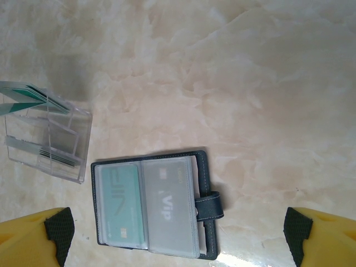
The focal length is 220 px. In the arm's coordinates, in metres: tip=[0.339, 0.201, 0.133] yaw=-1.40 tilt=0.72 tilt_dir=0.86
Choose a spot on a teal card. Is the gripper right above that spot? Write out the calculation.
Teal card: pixel (119, 202)
Where the gripper would land: (243, 183)
Gap right in the image ≈ -0.137 m
Gap up in the image ≈ -0.027 m
Image right, in the arm's axes = (cos(yaw), sin(yaw)) = (cos(-1.40), sin(-1.40)) = (0.170, -0.985)
Image up, in the arm's axes = (-sin(yaw), cos(yaw)) = (0.985, 0.170)
Move = gap right * image right + gap up * image up = -0.137 * (0.170, -0.985) + (-0.027) * (0.985, 0.170) = (-0.050, 0.130) m
Target = tip + move = (0.339, 0.201) + (-0.050, 0.130) = (0.289, 0.331) m
Length of the move = sqrt((-0.050)^2 + 0.130^2) = 0.139 m
Lined up (within 0.02 m)? 0.139 >= 0.02, so no
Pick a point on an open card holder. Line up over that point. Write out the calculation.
Open card holder: pixel (204, 167)
Where the gripper would land: (243, 183)
Gap right in the image ≈ -0.035 m
Gap up in the image ≈ 0.014 m
Image right, in the arm's axes = (cos(yaw), sin(yaw)) = (cos(-1.40), sin(-1.40)) = (0.170, -0.985)
Image up, in the arm's axes = (-sin(yaw), cos(yaw)) = (0.985, 0.170)
Move = gap right * image right + gap up * image up = -0.035 * (0.170, -0.985) + 0.014 * (0.985, 0.170) = (0.008, 0.037) m
Target = tip + move = (0.339, 0.201) + (0.008, 0.037) = (0.347, 0.238) m
Length of the move = sqrt(0.008^2 + 0.037^2) = 0.038 m
Lined up before moving (within 0.02 m)? 0.038 >= 0.02, so no
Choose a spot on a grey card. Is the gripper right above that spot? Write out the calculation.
Grey card: pixel (169, 207)
Where the gripper would land: (243, 183)
Gap right in the image ≈ -0.070 m
Gap up in the image ≈ -0.027 m
Image right, in the arm's axes = (cos(yaw), sin(yaw)) = (cos(-1.40), sin(-1.40)) = (0.170, -0.985)
Image up, in the arm's axes = (-sin(yaw), cos(yaw)) = (0.985, 0.170)
Move = gap right * image right + gap up * image up = -0.070 * (0.170, -0.985) + (-0.027) * (0.985, 0.170) = (-0.038, 0.064) m
Target = tip + move = (0.339, 0.201) + (-0.038, 0.064) = (0.301, 0.265) m
Length of the move = sqrt((-0.038)^2 + 0.064^2) = 0.074 m
Lined up (within 0.02 m)? 0.074 >= 0.02, so no
